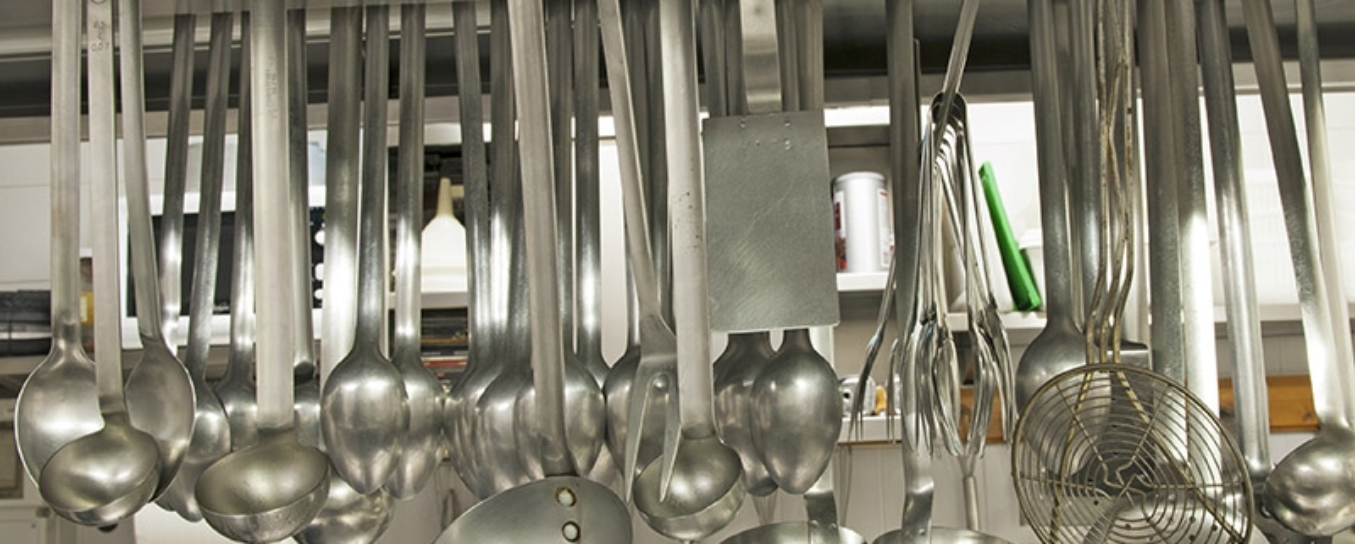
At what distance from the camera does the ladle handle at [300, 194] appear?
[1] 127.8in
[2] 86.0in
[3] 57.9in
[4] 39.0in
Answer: 3
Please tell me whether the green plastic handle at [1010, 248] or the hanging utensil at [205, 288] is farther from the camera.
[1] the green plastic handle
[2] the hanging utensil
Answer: 1
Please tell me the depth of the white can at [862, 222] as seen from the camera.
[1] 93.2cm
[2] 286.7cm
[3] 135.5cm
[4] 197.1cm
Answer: 2
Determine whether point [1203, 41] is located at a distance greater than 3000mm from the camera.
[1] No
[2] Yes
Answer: 1
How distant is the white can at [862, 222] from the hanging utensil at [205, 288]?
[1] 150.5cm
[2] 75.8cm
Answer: 1
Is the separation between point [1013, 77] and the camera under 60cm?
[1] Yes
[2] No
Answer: 2
